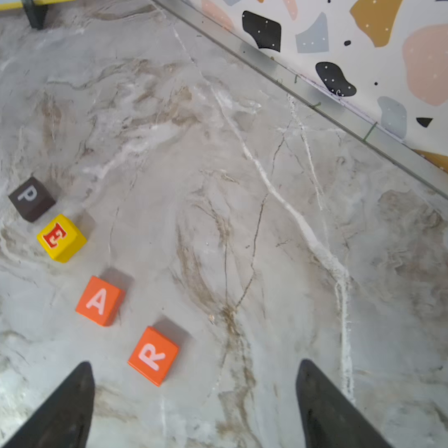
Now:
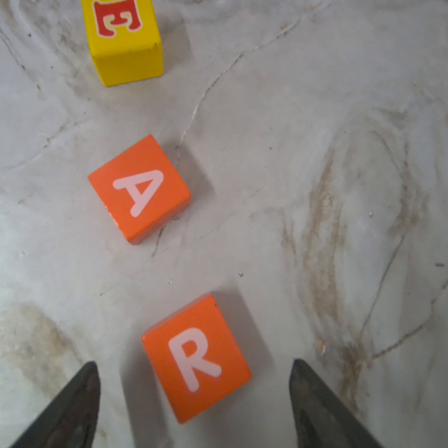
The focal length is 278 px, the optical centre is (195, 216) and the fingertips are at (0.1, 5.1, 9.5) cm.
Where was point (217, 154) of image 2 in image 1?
[128, 261]
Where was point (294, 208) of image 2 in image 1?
[172, 263]
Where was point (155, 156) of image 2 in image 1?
[98, 283]
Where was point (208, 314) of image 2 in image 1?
[149, 334]
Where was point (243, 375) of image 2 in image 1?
[175, 350]
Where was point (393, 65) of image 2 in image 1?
[188, 168]
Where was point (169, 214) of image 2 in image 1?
[117, 303]
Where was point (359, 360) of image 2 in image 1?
[230, 312]
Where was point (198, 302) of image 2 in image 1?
[144, 332]
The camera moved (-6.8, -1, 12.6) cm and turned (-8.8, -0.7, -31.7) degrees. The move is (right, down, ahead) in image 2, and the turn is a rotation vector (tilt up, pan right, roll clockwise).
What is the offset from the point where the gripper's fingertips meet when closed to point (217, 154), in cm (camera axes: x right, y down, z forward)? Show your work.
Match in image 1: (128, 261)
Lens distortion: small
Without the rotation = (128, 261) rotated by (8.8, 0.7, 31.7) degrees = (130, 179)
Parallax in x = 130 - 217 = -87 px
Pixels from centre = 130 - 195 = -65 px
Depth = (focal length · move right - pixels from centre · move ahead) / parallax = (278 · (-6.8) - (-65) · 12.6) / (-87) = (-1890.4 - (-819)) / (-87) = -1071.4 / (-87) = 12.3 cm
Right of the camera ≈ 0.9 cm
Down from the camera ≈ -2.6 cm
From the fingertips = (right, down, depth) - fingertips = (0.9, -2.6, 12.3) - (0.1, 5.1, 9.5) = (0.8, -7.7, 2.8) cm
Between the fingers? no
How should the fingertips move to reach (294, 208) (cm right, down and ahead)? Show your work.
Match in image 1: (172, 263)
Lens distortion: small
Without the rotation = (172, 263) rotated by (8.8, 0.7, 31.7) degrees = (166, 204)
Parallax in x = 166 - 294 = -128 px
Pixels from centre = 166 - 195 = -29 px
Depth = (focal length · move right - pixels from centre · move ahead) / parallax = (278 · (-6.8) - (-29) · 12.6) / (-128) = (-1890.4 - (-365.4)) / (-128) = -1525 / (-128) = 11.9 cm
Right of the camera = (x - centre x) · depth / focal length = (294 - 195) · 11.9 / 278 = 4.2 cm
Down from the camera = (y - centre y) · depth / focal length = (208 - 216) · 11.9 / 278 = -0.3 cm
From the fingertips = (right, down, depth) - fingertips = (4.2, -0.3, 11.9) - (0.1, 5.1, 9.5) = (4.1, -5.4, 2.4) cm
Between the fingers? no
